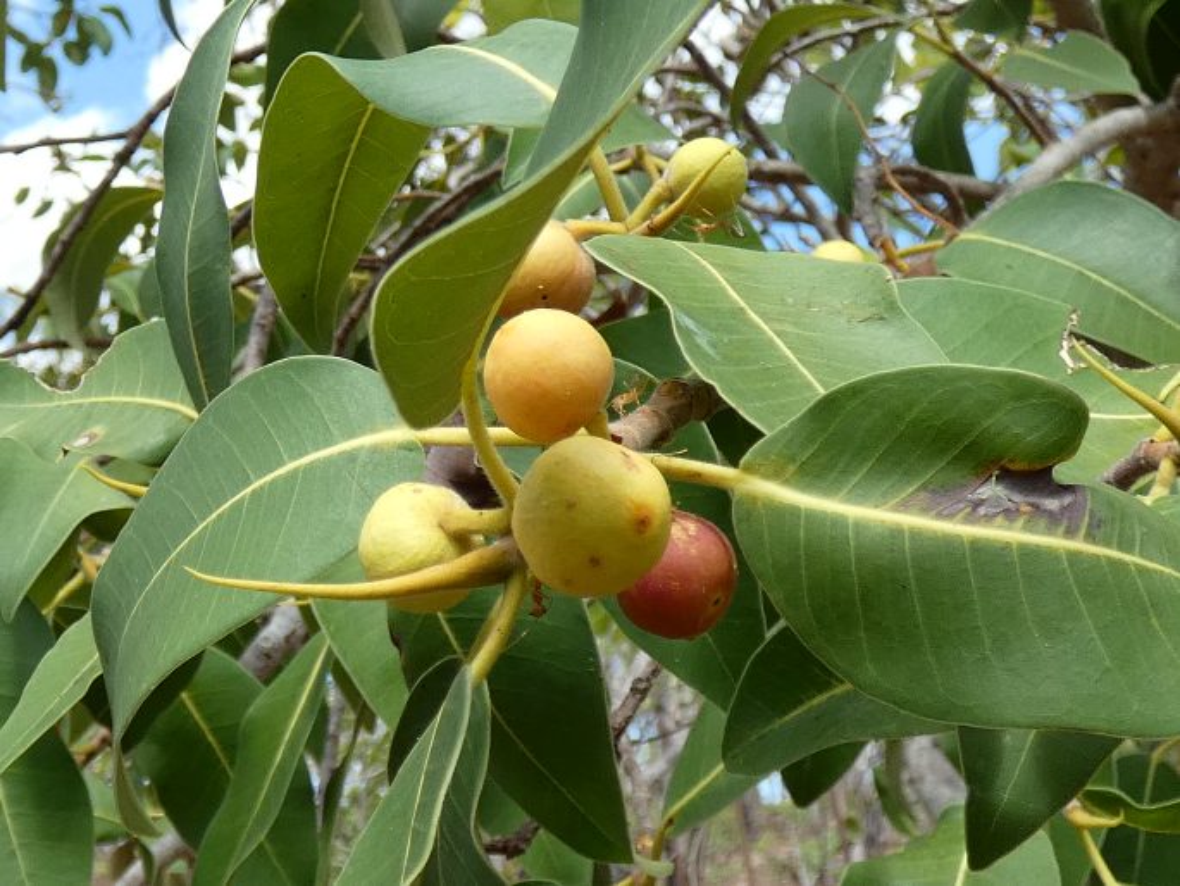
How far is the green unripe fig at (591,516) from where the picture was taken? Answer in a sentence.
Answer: The camera sees the green unripe fig at (591,516) at a depth of 19.3 centimeters.
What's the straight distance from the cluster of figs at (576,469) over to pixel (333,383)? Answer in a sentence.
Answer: Measured in 3D, the distance from the cluster of figs at (576,469) to pixel (333,383) is 5.8 centimeters.
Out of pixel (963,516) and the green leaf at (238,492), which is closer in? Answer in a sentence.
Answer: In this photo, of pixel (963,516) and the green leaf at (238,492), the one closer to the camera is pixel (963,516).
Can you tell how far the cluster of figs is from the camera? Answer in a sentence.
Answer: From the lens, the cluster of figs is about 19.4 centimeters away.
